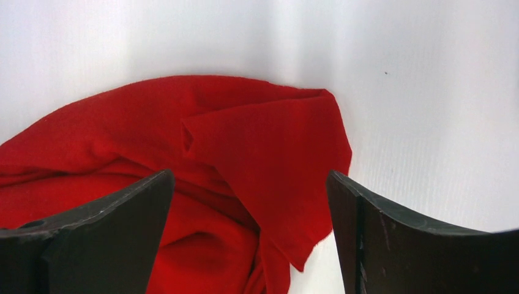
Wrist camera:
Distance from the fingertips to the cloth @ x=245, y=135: 3 centimetres.
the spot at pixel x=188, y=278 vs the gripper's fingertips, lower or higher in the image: Lower.
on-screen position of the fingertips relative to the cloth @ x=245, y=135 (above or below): Below.
